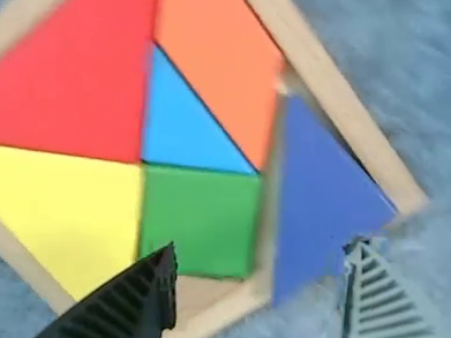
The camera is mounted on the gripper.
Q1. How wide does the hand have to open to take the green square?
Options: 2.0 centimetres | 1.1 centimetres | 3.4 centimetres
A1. 3.4 centimetres

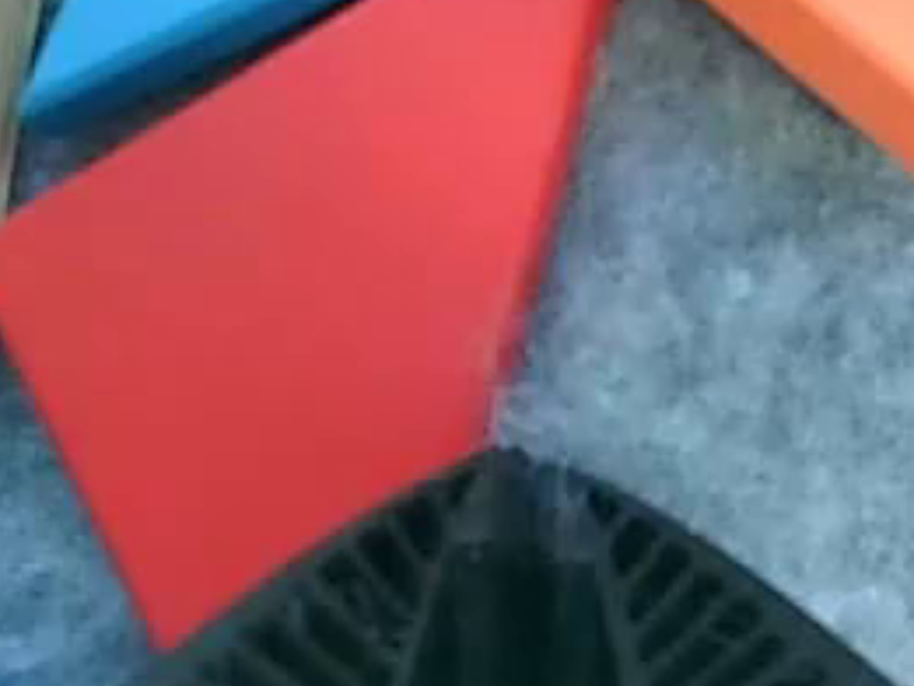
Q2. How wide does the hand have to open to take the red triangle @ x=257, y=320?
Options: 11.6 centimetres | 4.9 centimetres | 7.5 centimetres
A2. 4.9 centimetres

